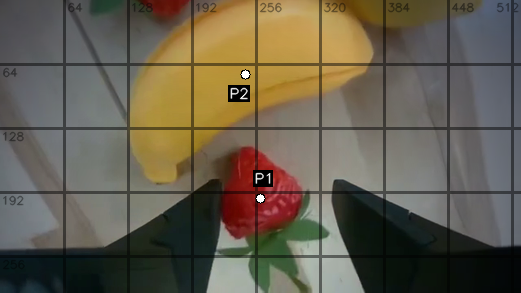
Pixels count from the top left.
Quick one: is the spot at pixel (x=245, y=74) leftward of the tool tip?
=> yes
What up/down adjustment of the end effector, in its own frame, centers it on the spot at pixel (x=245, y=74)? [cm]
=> 4.8 centimeters up
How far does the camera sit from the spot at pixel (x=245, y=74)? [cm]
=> approx. 8.3 centimeters
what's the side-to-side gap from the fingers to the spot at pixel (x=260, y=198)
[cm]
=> 1.0 centimeters to the left
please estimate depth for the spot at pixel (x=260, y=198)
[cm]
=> approx. 9.2 centimeters
